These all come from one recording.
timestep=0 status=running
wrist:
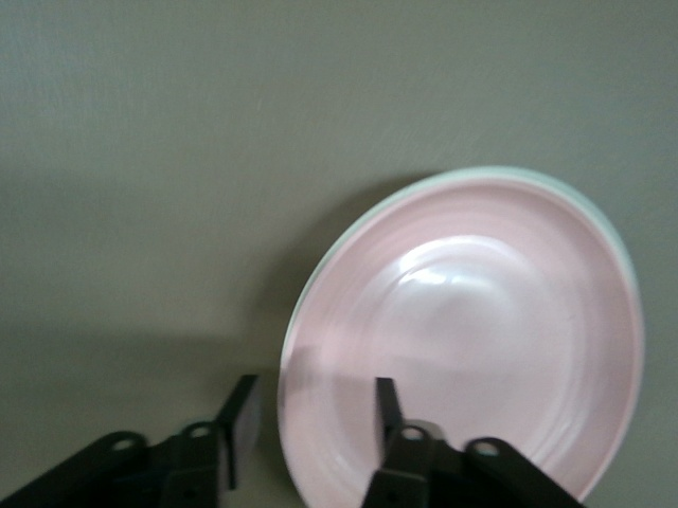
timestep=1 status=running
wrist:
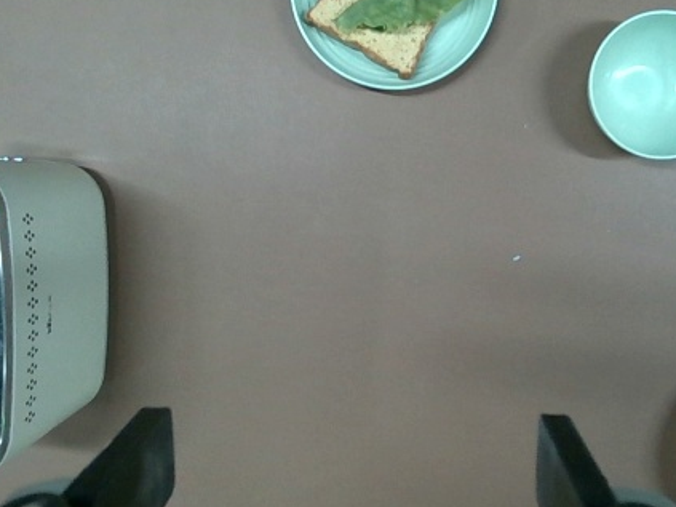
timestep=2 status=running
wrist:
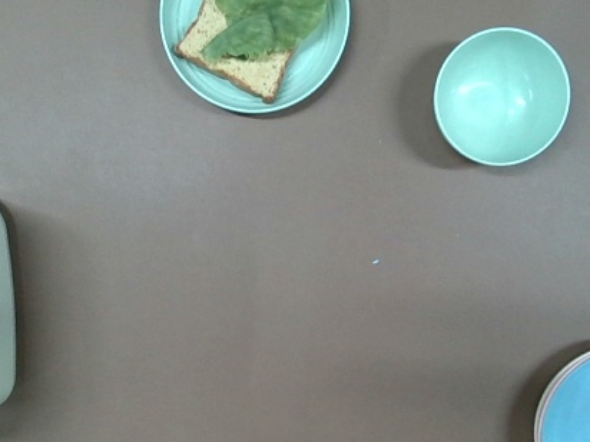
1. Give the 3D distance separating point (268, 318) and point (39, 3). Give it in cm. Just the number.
42.8
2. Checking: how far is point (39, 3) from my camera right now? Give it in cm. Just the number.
62.1
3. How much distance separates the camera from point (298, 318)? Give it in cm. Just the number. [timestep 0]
17.3
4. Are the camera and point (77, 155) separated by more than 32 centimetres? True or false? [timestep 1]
true
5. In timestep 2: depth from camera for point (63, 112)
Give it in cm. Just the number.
62.2
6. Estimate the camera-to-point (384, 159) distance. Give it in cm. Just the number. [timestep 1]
61.3
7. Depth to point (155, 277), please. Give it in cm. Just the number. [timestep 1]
65.1
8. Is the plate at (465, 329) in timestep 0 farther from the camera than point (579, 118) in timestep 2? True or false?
false
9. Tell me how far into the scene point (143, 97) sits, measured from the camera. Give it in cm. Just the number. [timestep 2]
62.2
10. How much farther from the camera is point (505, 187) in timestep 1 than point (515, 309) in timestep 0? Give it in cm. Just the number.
39.2
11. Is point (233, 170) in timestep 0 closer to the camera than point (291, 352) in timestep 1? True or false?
true
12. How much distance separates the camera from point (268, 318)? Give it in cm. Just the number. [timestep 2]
62.2
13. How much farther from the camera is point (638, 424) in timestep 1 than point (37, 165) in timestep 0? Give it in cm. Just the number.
44.5
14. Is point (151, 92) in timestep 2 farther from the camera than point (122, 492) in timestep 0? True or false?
true
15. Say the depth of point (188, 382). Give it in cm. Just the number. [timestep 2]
62.3
